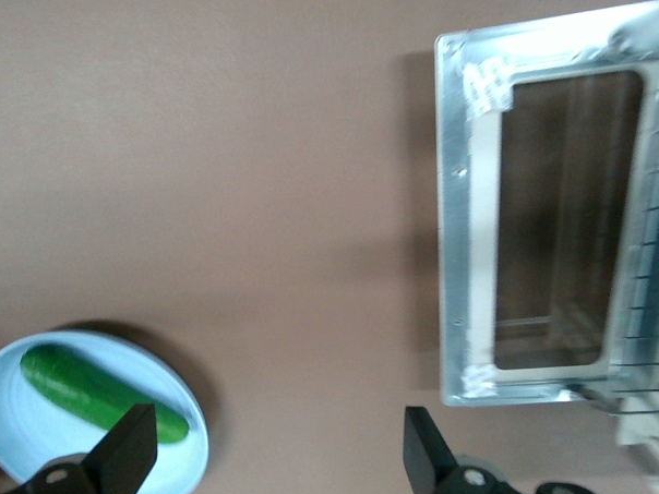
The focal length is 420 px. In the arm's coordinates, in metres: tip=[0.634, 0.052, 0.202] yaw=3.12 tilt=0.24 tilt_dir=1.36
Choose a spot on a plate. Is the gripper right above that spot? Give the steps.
Plate: pixel (27, 431)
Going straight down, the gripper lands at: (314, 238)
Error right in the picture: about -0.300 m
Error up in the picture: about -0.204 m
Picture right, in the arm's axes = (cos(yaw), sin(yaw)) = (cos(3.12), sin(3.12)) = (-1.000, 0.022)
Picture up, in the arm's axes = (-sin(yaw), cos(yaw)) = (-0.022, -1.000)
Move = error right * picture right + error up * picture up = -0.300 * (-1.000, 0.022) + (-0.204) * (-0.022, -1.000) = (0.304, 0.197) m
New position = tip + move = (0.634, 0.052) + (0.304, 0.197) = (0.938, 0.249) m
Length of the move = sqrt(0.304^2 + 0.197^2) = 0.362 m
Lined up (within 0.02 m)? 0.362 >= 0.02, so no
